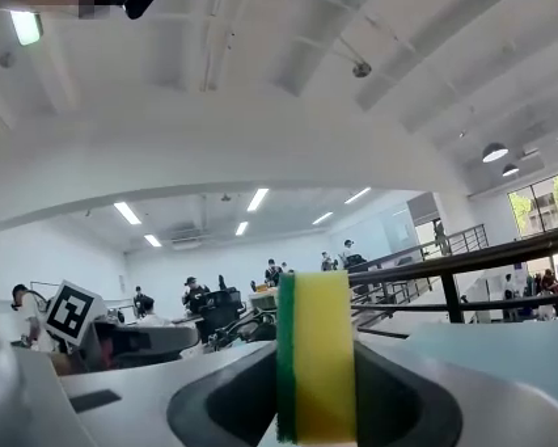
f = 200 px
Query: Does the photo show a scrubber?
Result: Yes
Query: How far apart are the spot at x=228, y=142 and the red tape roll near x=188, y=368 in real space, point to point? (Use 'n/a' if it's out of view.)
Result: n/a
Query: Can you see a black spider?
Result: No
